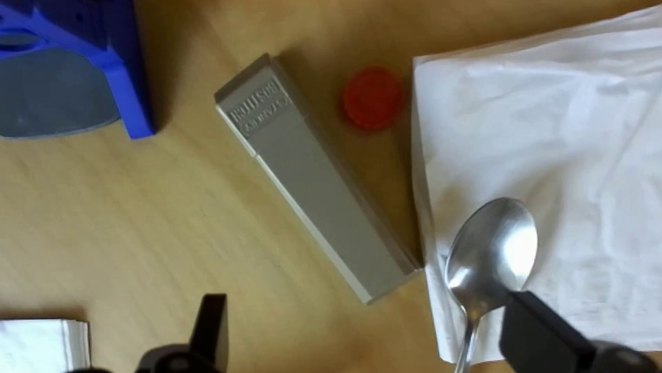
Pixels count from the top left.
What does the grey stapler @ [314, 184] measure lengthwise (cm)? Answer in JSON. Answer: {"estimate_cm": 12.4}
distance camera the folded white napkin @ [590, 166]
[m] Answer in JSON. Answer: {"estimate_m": 0.252}
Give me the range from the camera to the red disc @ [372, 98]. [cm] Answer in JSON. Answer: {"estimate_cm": 26.9}
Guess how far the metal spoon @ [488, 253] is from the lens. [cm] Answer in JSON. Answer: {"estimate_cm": 25.1}
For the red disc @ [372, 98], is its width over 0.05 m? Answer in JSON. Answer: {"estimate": false}
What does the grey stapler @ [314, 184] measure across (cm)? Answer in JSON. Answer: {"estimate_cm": 3.1}
